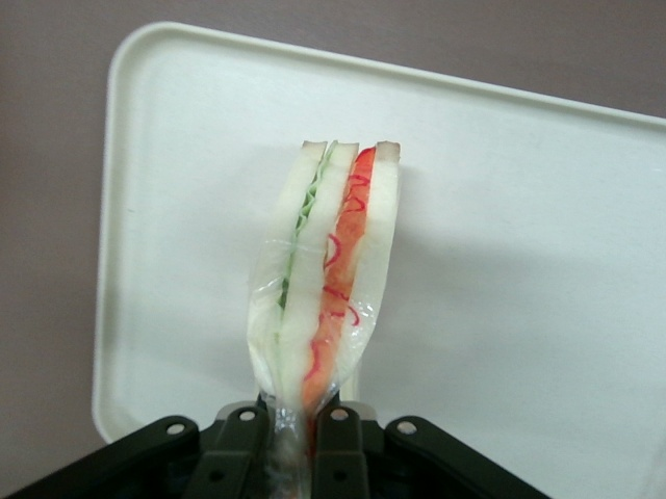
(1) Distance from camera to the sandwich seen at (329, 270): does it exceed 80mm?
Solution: yes
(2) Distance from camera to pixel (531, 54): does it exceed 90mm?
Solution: yes
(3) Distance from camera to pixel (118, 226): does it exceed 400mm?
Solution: no
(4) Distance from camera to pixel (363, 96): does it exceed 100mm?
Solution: yes
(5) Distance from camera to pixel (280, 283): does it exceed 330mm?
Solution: no
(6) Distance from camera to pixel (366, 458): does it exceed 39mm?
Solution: yes
